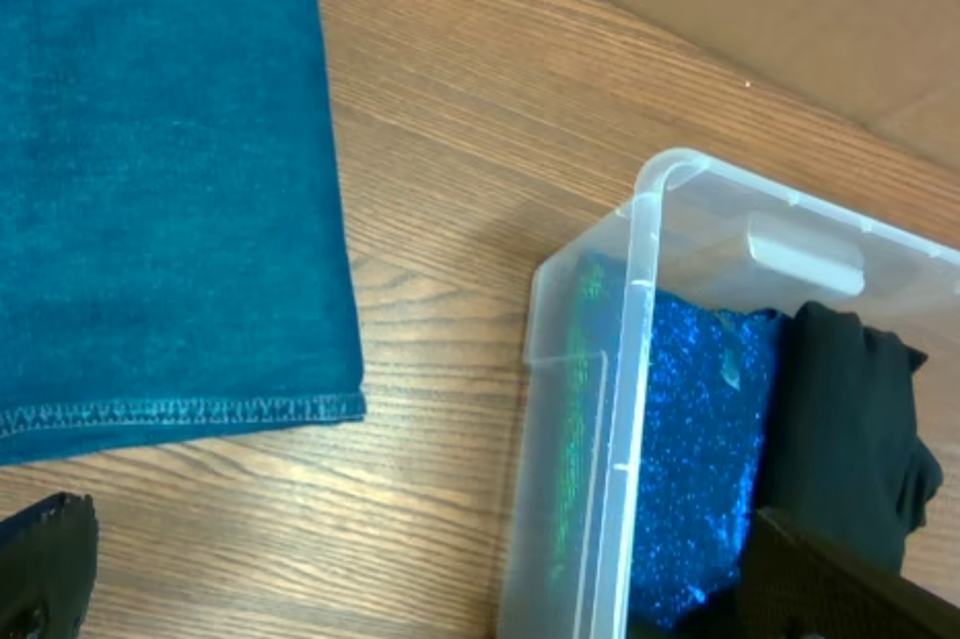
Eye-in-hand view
<question>How far across, left or right, is the blue cloth near (71, 143) from the jaws (centimetres)? Positive means right.</question>
<answer>-15.5</answer>
<question>In the direction the gripper is pointing, how far off is the blue cloth near (71, 143) (centimetres)?</question>
<answer>22.9</answer>
<question>In the tool frame, what's the up-or-down component of the offset to the blue cloth near (71, 143) from the tool axis (centimetres)? Count up as positive.</question>
<answer>0.2</answer>
